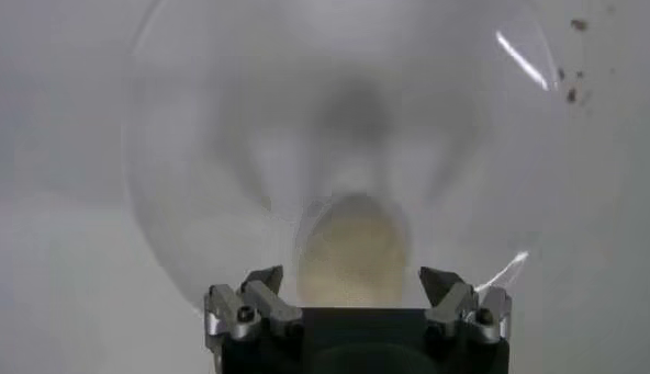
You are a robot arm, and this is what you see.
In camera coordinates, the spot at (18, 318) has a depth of 26.8 cm.
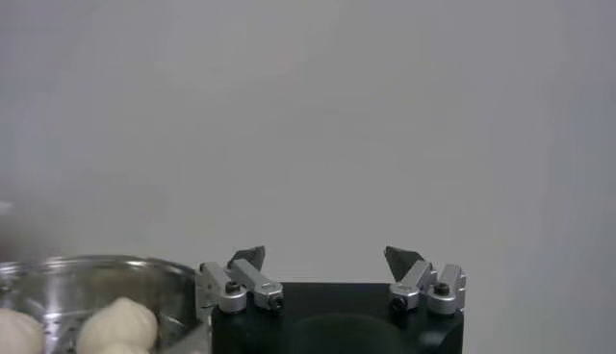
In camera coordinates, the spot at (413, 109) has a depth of 45.8 cm.
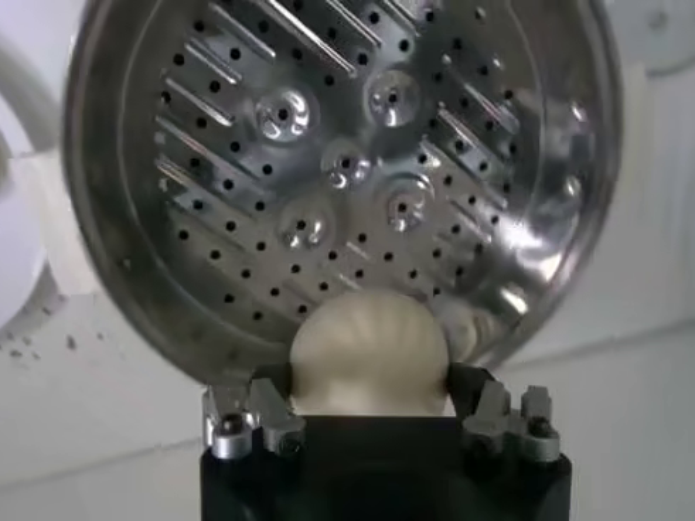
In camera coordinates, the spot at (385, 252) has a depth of 33.5 cm.
